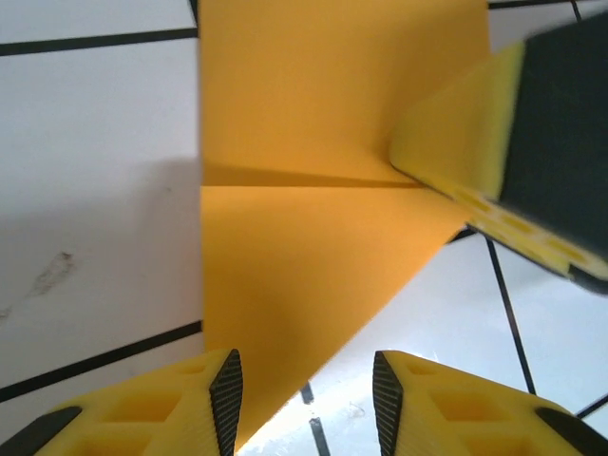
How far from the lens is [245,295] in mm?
130

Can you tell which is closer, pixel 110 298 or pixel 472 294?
pixel 110 298

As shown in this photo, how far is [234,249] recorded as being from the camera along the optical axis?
0.131m

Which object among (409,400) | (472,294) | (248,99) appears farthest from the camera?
(472,294)

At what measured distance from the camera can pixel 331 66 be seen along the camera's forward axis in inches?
5.88

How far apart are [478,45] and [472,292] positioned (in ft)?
0.376

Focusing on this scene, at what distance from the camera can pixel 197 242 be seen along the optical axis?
5.04 inches

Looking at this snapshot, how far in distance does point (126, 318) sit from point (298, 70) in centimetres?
10.8

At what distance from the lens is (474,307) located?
6.41 inches

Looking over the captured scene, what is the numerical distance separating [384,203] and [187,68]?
0.087m

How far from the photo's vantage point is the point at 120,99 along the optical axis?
124 millimetres

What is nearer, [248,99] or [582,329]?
[248,99]

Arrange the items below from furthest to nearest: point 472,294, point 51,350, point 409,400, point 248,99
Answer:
point 472,294
point 248,99
point 51,350
point 409,400

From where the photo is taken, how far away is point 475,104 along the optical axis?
8.7 centimetres

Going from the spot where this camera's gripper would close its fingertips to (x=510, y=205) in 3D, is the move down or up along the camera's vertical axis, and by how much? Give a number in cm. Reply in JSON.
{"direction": "up", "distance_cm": 3.9}

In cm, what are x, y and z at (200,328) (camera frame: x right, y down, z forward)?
(-3.4, 3.3, 12.6)

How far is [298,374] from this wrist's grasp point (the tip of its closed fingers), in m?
0.043

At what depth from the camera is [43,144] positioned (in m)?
0.116

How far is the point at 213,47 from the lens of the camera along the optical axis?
0.443 feet

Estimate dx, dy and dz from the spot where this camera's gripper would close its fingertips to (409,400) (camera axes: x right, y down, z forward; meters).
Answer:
(0.018, -0.004, -0.027)

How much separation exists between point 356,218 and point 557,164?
0.245 feet

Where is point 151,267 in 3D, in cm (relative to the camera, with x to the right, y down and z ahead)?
(-4.9, 1.2, 12.3)

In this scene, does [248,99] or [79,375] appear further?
[248,99]

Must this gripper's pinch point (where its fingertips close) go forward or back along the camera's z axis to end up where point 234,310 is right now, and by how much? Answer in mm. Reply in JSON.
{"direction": "forward", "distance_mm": 35}

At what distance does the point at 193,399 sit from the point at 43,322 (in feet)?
0.240

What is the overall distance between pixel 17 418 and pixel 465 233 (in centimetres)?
17.2

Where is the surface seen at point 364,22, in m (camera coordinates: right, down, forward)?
(0.026, -0.087, 0.156)
